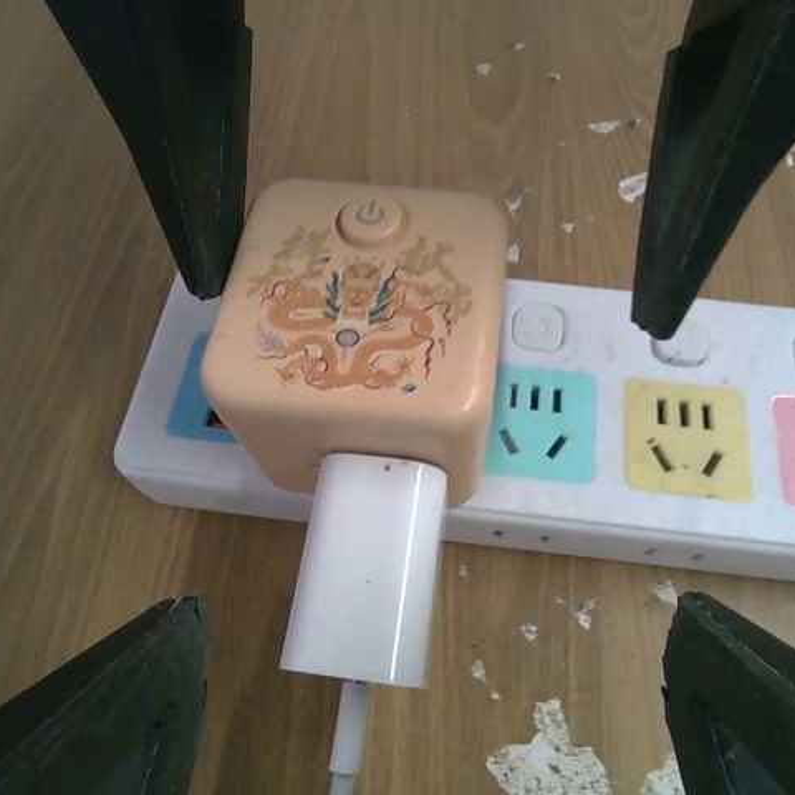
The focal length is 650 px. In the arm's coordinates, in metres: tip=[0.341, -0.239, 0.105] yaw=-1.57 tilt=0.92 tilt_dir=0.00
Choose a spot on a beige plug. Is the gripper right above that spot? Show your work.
Beige plug: at (353, 343)
Spot straight below the gripper: (436, 657)
Gap right in the image ≈ -0.015 m
Gap up in the image ≈ 0.053 m
Image right, in the arm's axes = (cos(yaw), sin(yaw)) = (cos(-1.57), sin(-1.57)) = (0.001, -1.000)
Image up, in the arm's axes = (-sin(yaw), cos(yaw)) = (1.000, 0.001)
Move = gap right · image right + gap up · image up = -0.015 · (0.001, -1.000) + 0.053 · (1.000, 0.001) = (0.053, 0.015) m
Target = tip + move = (0.341, -0.239) + (0.053, 0.015) = (0.394, -0.224) m
Length of the move = √(0.053² + 0.015²) = 0.055 m
Lined up (within 0.02 m)? 0.055 ≥ 0.02, so no
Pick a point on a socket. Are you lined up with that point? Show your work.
Socket: at (684, 429)
Spot straight below the gripper: (436, 657)
Gap right in the image ≈ 0.068 m
Gap up in the image ≈ 0.062 m
Image right, in the arm's axes = (cos(yaw), sin(yaw)) = (cos(-1.57), sin(-1.57)) = (0.001, -1.000)
Image up, in the arm's axes = (-sin(yaw), cos(yaw)) = (1.000, 0.001)
Move = gap right · image right + gap up · image up = 0.068 · (0.001, -1.000) + 0.062 · (1.000, 0.001) = (0.062, -0.068) m
Target = tip + move = (0.341, -0.239) + (0.062, -0.068) = (0.403, -0.307) m
Length of the move = √(0.062² + (-0.068)²) = 0.092 m
Lined up (within 0.02 m)? 0.092 ≥ 0.02, so no
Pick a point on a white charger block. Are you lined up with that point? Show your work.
White charger block: at (184, 462)
Spot straight below the gripper: (436, 657)
Gap right in the image ≈ -0.068 m
Gap up in the image ≈ 0.053 m
Image right, in the arm's axes = (cos(yaw), sin(yaw)) = (cos(-1.57), sin(-1.57)) = (0.001, -1.000)
Image up, in the arm's axes = (-sin(yaw), cos(yaw)) = (1.000, 0.001)
Move = gap right · image right + gap up · image up = -0.068 · (0.001, -1.000) + 0.053 · (1.000, 0.001) = (0.053, 0.068) m
Target = tip + move = (0.341, -0.239) + (0.053, 0.068) = (0.394, -0.171) m
Length of the move = √(0.053² + 0.068²) = 0.086 m
Lined up (within 0.02 m)? 0.086 ≥ 0.02, so no
